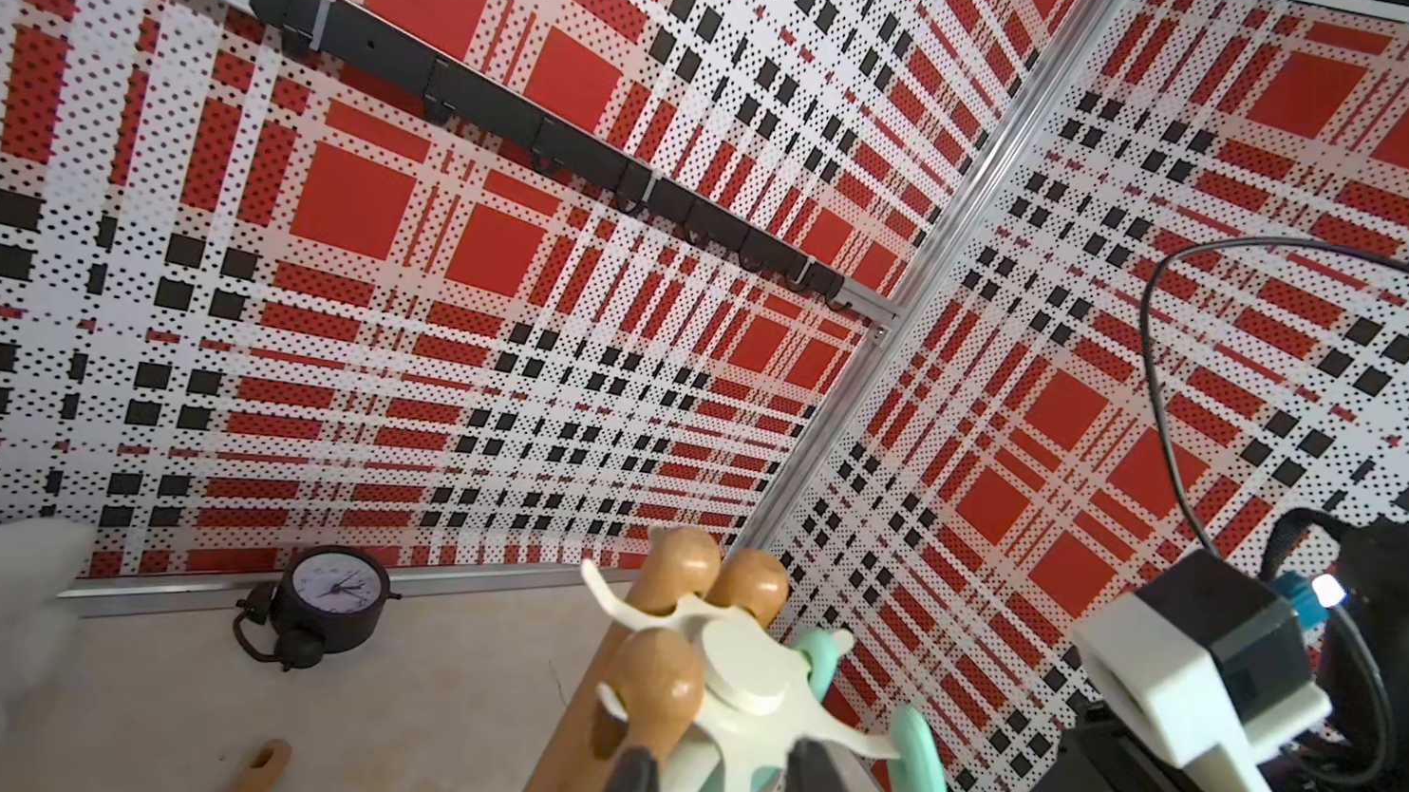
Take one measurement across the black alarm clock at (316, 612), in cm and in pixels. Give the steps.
Physical size ≈ 8.1 cm
Edges: (285, 570), (344, 650)
Size in the image = √((344 - 285)² + (650 - 570)²) = 99 px
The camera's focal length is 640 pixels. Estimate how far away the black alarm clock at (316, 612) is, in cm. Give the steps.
Distance from the camera = focal length · physical size / size in the image = 640 · 8.1 / 99 = 52.4 cm
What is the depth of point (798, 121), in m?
0.649
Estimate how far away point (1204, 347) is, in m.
0.687
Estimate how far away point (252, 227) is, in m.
0.452
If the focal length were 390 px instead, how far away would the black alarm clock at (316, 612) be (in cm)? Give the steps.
Distance from the camera = focal length · physical size / size in the image = 390 · 8.1 / 99 = 31.9 cm
